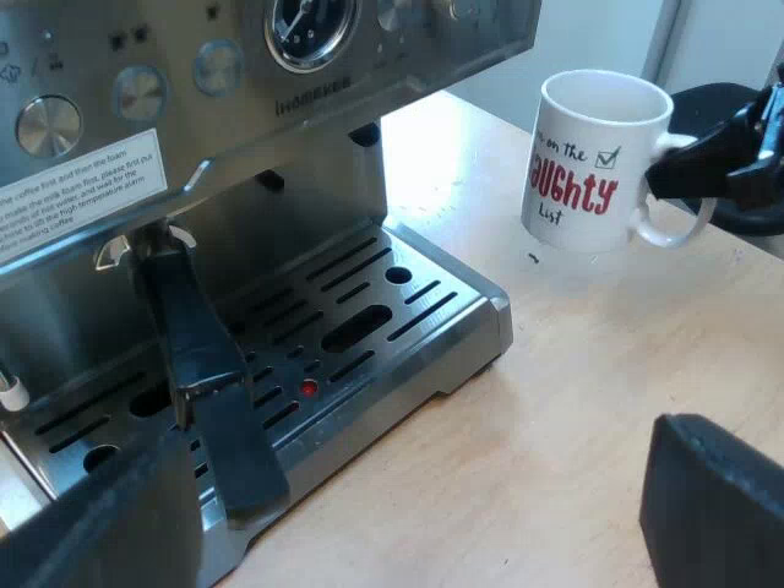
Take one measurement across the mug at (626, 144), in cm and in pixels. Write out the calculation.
True size ≈ 11.3 cm
Edge pixels: (610, 249), (637, 77)
Size in the image = √((637 - 610)² + (249 - 77)²) = 174 px
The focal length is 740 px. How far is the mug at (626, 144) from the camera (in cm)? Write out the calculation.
Depth = focal length · true size / size in the image = 740 · 11.3 / 174 = 48.1 cm
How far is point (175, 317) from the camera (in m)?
0.271
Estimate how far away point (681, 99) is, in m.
1.223
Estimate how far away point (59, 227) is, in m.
0.240
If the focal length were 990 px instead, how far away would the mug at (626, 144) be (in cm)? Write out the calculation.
Depth = focal length · true size / size in the image = 990 · 11.3 / 174 = 64.3 cm
